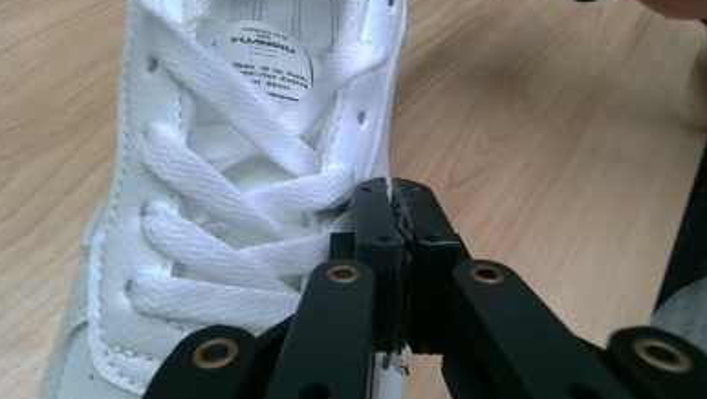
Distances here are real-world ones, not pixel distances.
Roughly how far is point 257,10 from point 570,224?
0.19 meters

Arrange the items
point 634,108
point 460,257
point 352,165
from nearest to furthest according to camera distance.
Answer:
1. point 460,257
2. point 352,165
3. point 634,108

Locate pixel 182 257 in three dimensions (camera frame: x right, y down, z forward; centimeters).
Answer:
(-4.3, 1.4, 9.9)

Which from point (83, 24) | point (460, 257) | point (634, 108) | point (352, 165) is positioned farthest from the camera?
point (634, 108)

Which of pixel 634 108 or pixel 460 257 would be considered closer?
pixel 460 257

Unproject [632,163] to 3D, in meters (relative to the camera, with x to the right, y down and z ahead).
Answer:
(0.183, -0.023, 0.261)

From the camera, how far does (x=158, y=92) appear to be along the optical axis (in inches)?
3.90

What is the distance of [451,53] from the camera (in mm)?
250

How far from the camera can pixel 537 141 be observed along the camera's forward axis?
24.1 centimetres

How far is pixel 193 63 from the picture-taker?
0.10m

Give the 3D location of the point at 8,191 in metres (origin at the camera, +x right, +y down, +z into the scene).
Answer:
(-0.128, -0.003, 0.145)

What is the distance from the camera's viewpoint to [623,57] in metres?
0.31

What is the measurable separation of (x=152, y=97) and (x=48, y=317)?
3.60 inches

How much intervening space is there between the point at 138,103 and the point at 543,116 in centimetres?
23.4

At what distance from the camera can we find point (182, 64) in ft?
0.33

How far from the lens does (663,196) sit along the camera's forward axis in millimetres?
257

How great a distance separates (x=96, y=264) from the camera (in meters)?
0.10

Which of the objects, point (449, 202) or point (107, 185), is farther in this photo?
point (449, 202)

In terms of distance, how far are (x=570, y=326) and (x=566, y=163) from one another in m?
0.10

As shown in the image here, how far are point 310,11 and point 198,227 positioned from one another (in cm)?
7.6

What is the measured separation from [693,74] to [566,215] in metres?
0.22

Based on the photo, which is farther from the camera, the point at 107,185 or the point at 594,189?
the point at 594,189

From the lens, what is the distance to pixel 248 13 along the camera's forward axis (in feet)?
0.41
